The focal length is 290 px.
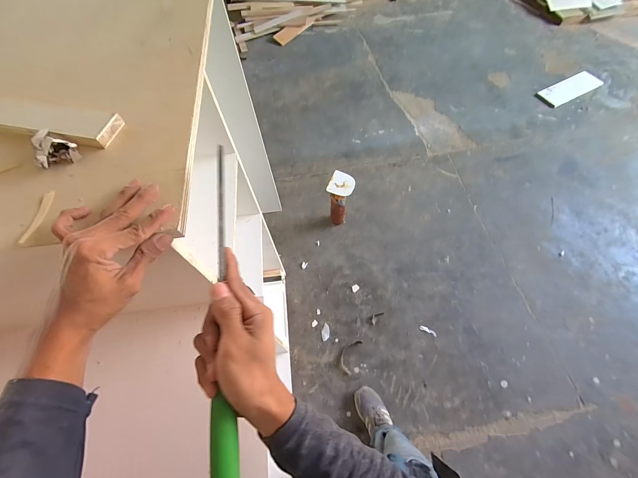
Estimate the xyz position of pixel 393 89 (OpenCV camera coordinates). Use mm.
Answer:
(558, -1129, 2179)

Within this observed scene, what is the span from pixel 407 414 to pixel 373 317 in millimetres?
413

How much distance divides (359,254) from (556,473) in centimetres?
112.8

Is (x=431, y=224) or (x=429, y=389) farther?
(x=431, y=224)

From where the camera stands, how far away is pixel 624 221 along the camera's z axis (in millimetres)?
1628

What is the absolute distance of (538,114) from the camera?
6.644ft

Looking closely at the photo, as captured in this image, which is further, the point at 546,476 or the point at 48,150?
the point at 546,476

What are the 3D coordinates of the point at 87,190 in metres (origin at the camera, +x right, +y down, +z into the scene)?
(-0.289, -0.060, 0.362)

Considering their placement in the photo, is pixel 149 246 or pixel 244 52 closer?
pixel 149 246

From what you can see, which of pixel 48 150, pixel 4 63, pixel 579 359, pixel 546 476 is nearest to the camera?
pixel 48 150

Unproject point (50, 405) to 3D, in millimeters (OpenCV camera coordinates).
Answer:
(-226, 140, 244)

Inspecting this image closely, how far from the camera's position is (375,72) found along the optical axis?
7.194ft

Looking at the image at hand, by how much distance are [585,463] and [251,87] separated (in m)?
2.707

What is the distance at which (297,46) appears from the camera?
2.379m

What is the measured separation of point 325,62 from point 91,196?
2.354 m

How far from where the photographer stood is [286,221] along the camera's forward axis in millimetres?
1655

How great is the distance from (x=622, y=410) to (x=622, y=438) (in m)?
0.103

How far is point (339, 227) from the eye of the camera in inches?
64.03

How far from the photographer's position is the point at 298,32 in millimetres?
2431

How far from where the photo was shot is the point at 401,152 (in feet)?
6.108

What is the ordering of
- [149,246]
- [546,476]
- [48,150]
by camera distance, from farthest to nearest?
1. [546,476]
2. [48,150]
3. [149,246]

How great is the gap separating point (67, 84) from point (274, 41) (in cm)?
238.1

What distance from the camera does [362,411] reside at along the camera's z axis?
116.6 cm
